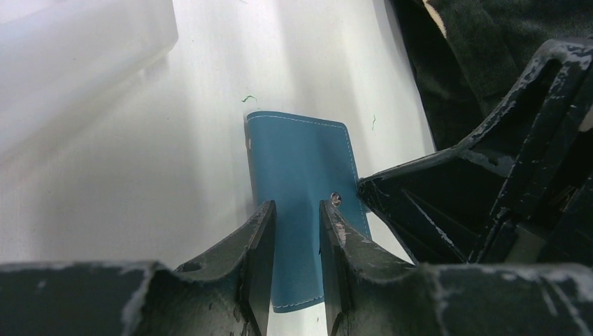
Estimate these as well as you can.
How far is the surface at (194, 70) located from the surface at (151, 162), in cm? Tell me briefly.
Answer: The surface at (151, 162) lies at a distance from the surface at (194, 70) of about 5.6 cm.
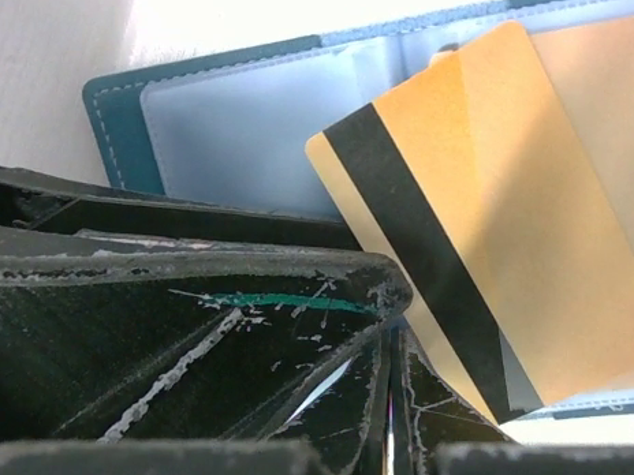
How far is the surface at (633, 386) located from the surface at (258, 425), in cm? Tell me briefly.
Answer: The surface at (258, 425) lies at a distance from the surface at (633, 386) of about 9.2 cm.
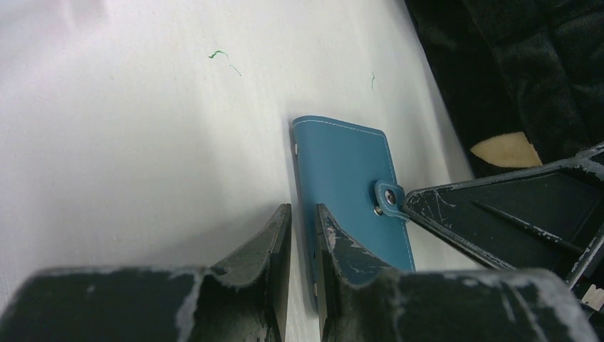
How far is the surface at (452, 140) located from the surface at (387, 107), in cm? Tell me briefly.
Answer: The surface at (387, 107) lies at a distance from the surface at (452, 140) of about 11.3 cm.
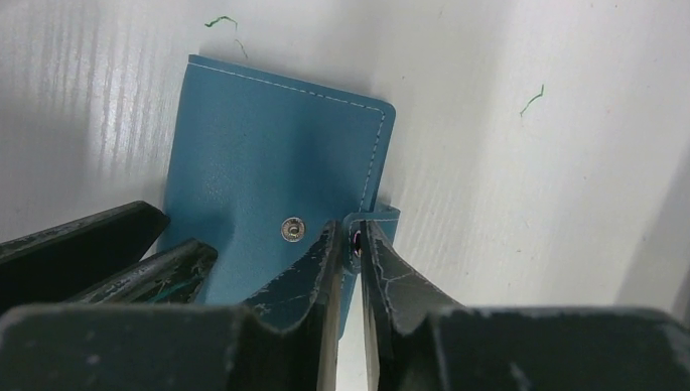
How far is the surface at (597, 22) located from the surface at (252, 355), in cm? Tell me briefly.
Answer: The surface at (252, 355) lies at a distance from the surface at (597, 22) of about 21.3 cm.
